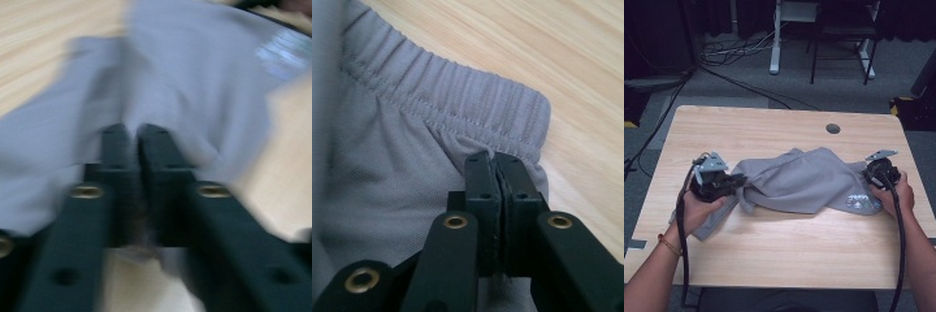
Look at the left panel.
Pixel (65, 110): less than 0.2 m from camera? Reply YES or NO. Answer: NO
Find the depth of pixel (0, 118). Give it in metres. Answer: 0.243
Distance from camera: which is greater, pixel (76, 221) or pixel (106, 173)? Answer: pixel (106, 173)
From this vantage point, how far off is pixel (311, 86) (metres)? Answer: 0.367
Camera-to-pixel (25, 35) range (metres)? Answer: 0.326
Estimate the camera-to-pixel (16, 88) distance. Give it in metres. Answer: 0.272
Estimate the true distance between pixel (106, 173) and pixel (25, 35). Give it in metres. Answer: 0.321
